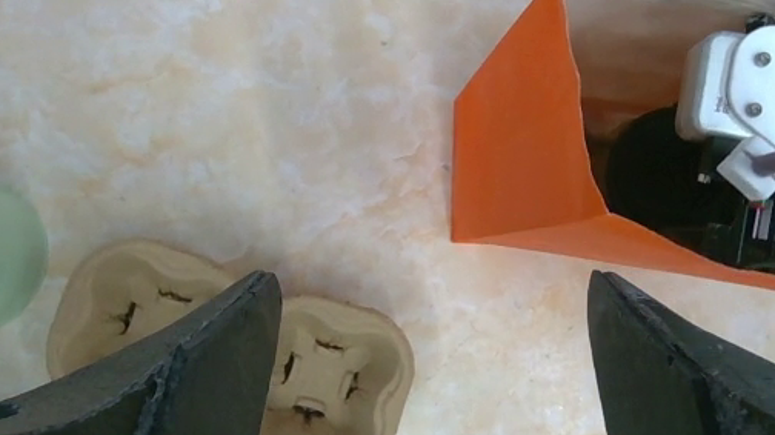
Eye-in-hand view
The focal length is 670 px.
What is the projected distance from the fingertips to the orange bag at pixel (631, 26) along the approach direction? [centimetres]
21.1 centimetres
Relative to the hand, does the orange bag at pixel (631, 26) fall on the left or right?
right
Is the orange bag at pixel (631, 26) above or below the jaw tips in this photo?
above
